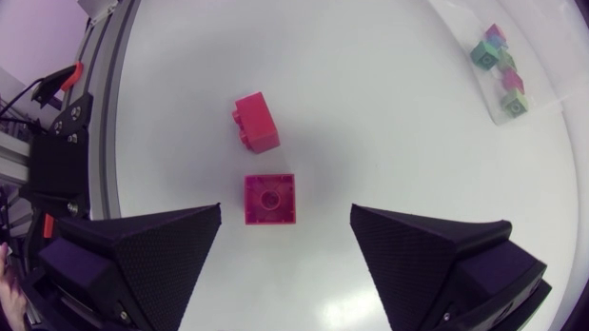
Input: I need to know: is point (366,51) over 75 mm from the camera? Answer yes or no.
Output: Yes
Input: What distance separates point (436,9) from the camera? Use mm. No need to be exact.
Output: 207 mm
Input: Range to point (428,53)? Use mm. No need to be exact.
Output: 186 mm
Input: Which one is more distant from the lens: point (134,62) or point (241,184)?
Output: Point (134,62)
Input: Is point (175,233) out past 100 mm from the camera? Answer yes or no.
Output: No
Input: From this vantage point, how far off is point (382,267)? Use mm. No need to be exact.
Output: 76 mm
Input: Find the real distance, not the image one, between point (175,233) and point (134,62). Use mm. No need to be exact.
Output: 241 mm
